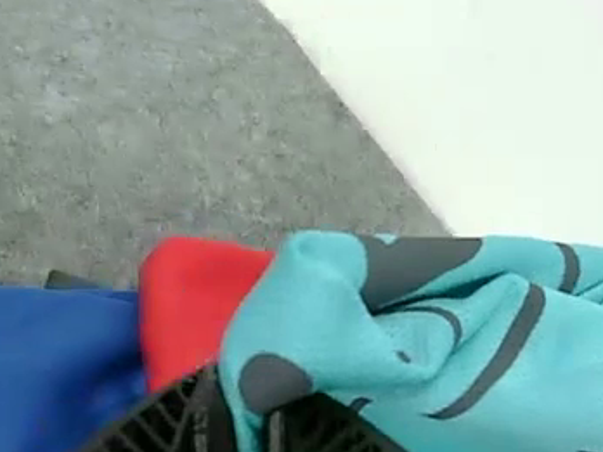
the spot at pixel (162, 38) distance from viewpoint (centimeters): 42
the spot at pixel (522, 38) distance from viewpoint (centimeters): 46
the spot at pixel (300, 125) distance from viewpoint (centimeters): 44
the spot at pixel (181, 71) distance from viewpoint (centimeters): 42
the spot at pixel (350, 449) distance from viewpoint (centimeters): 11
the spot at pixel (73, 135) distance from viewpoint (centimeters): 35
